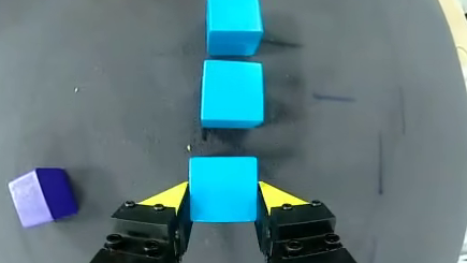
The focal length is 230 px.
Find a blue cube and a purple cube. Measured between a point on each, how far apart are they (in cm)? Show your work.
Blue cube: pixel (235, 22), depth ≈ 11.7 cm
Purple cube: pixel (48, 196), depth ≈ 8.5 cm
Gap in the image plane ≈ 13.8 cm
Depth gap = 11.7 - 8.5 = 3.2 cm
Total distance = √(gap in the image plane² + depth gap²) = √(13.8² + 3.2²) = 14.2 cm
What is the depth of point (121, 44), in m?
0.137
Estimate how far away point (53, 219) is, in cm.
7.9
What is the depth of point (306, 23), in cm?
15.9
